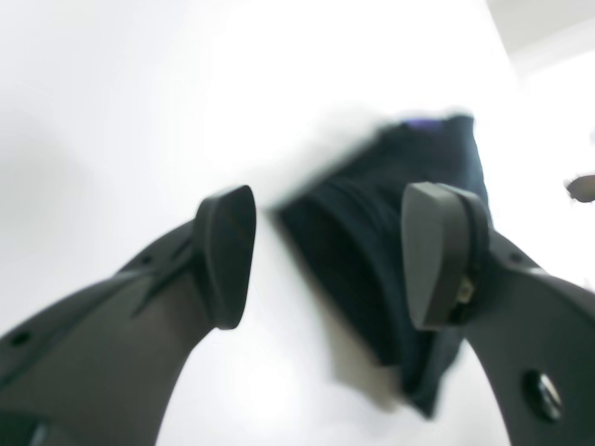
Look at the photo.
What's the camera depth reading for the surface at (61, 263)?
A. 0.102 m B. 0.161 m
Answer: B
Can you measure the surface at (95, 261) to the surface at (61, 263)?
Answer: 0.012 m
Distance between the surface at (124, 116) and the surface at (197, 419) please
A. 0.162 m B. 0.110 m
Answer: A
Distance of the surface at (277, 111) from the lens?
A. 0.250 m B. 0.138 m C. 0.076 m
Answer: A
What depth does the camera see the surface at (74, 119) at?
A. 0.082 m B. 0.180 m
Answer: B
